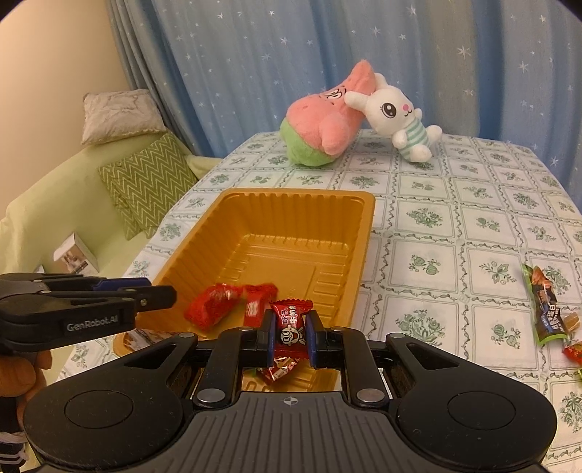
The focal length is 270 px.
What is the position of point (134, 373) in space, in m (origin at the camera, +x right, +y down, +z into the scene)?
(-0.042, 0.033, 0.059)

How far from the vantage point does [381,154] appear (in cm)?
52.1

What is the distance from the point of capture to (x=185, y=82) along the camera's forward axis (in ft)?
3.489

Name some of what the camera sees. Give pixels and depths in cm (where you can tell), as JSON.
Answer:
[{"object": "orange plastic tray", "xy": [363, 233], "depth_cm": 27.0}, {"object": "red wrapped candy", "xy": [291, 324], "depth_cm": 13.1}, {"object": "green snack bar", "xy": [545, 309]}, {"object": "blurred red packet", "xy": [211, 303], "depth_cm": 28.0}]

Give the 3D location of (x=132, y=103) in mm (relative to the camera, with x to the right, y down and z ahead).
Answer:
(-799, -752, 1060)

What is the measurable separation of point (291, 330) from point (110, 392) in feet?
0.299

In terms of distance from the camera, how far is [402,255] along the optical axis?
0.319 metres

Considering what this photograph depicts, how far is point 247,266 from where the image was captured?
0.358 meters

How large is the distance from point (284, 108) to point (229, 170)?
18.30 inches

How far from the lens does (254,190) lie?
1.217 feet

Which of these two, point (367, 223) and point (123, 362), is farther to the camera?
point (367, 223)

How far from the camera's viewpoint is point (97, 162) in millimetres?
983

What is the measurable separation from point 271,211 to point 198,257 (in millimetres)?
118

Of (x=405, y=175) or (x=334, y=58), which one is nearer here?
(x=405, y=175)

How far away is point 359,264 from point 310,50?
804 mm

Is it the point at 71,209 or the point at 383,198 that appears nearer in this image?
the point at 383,198

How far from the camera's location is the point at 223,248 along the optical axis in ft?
1.202

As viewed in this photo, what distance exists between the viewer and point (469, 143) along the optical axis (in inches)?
20.16
